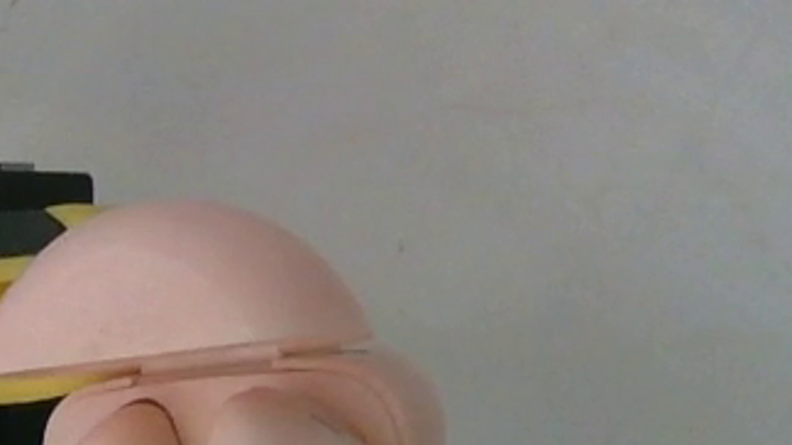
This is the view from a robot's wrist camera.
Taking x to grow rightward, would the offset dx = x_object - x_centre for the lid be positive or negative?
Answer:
negative
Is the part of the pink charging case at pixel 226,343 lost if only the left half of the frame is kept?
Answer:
no
